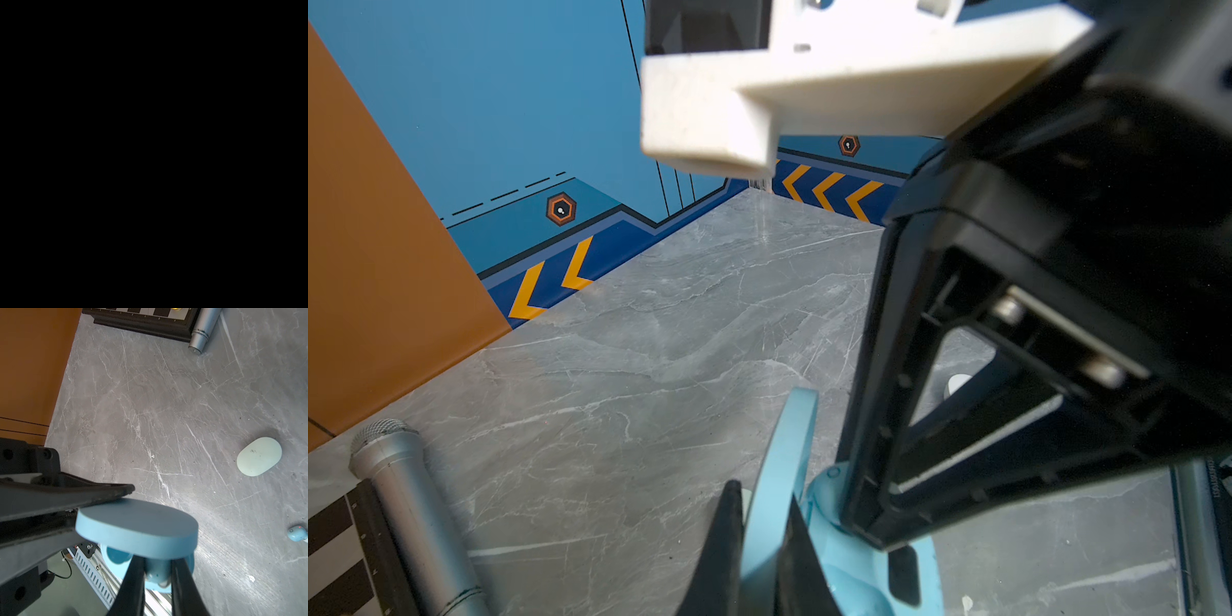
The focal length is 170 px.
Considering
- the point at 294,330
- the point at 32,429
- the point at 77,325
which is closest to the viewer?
the point at 294,330

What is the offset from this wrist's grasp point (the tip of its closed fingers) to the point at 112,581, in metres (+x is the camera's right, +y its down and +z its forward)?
(-0.097, 0.211, 0.314)

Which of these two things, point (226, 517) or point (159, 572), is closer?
point (159, 572)

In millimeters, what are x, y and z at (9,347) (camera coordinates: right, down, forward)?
(-383, -285, 461)

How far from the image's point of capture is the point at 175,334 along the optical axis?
31.9cm

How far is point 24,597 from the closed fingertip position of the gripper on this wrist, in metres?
0.09

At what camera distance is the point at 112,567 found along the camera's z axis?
11.0 centimetres

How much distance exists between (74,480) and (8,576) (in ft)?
0.18

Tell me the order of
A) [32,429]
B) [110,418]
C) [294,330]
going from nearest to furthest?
[294,330] < [110,418] < [32,429]

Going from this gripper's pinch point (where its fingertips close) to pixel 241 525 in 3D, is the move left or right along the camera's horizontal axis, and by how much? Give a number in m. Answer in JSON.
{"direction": "right", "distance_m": 0.136}

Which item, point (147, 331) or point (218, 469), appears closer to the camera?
point (218, 469)

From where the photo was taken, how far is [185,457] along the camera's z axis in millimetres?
320

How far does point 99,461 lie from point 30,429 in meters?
0.33

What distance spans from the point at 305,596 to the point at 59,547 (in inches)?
12.40

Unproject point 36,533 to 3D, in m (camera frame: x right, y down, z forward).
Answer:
(-0.053, 0.030, 0.081)

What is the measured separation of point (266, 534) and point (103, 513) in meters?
0.27

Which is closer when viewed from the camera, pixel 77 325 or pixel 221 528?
pixel 221 528

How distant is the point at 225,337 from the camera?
28.4 centimetres

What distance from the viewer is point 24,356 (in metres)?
0.49

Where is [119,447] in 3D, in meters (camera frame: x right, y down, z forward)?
(-0.080, -0.032, 0.406)

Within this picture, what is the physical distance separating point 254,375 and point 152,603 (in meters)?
0.43

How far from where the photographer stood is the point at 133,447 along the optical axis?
385 mm

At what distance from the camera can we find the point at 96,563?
437 mm

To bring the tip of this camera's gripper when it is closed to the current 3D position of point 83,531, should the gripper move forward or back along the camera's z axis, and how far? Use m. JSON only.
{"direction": "back", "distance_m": 0.022}

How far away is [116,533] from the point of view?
0.07 meters

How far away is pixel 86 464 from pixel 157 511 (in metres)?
0.42

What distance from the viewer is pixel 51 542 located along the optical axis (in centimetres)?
7.9
